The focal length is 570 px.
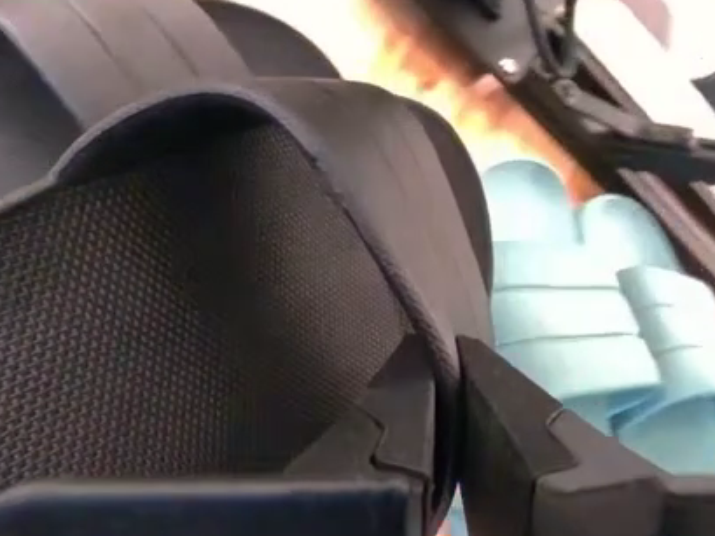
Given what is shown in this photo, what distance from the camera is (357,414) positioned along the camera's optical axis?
7.2cm

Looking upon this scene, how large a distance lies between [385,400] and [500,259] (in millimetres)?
190

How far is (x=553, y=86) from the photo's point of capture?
0.341 m

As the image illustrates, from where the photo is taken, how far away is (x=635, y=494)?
0.039 meters

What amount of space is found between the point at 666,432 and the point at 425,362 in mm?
264

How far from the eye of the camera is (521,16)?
33.7cm

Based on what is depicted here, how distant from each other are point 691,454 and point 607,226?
0.134 metres

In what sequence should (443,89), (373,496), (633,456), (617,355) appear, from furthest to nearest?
(443,89), (617,355), (633,456), (373,496)

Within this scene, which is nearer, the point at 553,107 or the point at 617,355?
the point at 617,355

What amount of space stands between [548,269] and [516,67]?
14.0 cm

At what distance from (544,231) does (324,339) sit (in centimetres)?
15.6

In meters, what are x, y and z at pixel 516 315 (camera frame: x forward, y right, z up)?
(0.240, 0.069, -0.020)

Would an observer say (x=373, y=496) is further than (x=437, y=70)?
No

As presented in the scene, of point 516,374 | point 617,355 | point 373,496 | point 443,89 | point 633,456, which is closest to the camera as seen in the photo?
point 373,496

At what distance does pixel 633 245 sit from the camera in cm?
31.4

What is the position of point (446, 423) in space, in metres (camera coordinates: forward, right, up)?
(0.087, 0.014, -0.024)

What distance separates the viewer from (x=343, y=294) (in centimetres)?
17.0

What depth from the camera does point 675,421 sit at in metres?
0.294

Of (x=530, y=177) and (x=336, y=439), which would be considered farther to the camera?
(x=530, y=177)

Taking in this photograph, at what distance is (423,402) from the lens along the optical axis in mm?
75

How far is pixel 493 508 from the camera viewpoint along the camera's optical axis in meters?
0.072

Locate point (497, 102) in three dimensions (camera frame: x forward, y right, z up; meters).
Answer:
(0.351, 0.089, 0.105)

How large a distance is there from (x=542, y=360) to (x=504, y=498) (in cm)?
17.2
